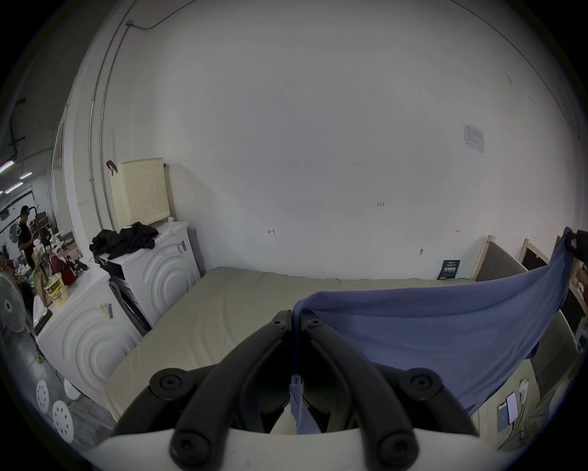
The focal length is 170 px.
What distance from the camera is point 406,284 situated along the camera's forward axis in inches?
36.73

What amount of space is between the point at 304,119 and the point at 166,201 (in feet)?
3.583

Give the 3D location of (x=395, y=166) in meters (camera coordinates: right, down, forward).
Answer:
(0.546, -0.379, 0.792)

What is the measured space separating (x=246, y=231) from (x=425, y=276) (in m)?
1.289

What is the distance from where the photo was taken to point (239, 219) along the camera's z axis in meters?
1.096

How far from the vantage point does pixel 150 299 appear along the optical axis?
0.721 meters

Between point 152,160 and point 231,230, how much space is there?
765 mm

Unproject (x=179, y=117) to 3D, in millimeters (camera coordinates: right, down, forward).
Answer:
(-826, -856, 881)

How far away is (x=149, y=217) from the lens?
2.991 ft

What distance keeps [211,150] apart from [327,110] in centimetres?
73.8

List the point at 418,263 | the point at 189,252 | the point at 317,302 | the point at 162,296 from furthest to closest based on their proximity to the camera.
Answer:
the point at 189,252 > the point at 418,263 > the point at 162,296 > the point at 317,302

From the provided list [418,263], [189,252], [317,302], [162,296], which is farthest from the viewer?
[189,252]

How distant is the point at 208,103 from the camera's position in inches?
32.42

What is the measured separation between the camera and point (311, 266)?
112.0cm

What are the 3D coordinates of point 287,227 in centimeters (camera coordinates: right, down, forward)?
(-4.1, -5.2, 105.1)

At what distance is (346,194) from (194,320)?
40.45 inches

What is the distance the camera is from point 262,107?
800 millimetres

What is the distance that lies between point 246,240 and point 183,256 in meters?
0.464

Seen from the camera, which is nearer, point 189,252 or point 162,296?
point 162,296

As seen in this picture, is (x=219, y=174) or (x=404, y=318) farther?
(x=219, y=174)

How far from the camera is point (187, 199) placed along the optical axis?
1.121m

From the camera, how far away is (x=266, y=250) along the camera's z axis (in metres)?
1.140

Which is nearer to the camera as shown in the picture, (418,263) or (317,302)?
(317,302)
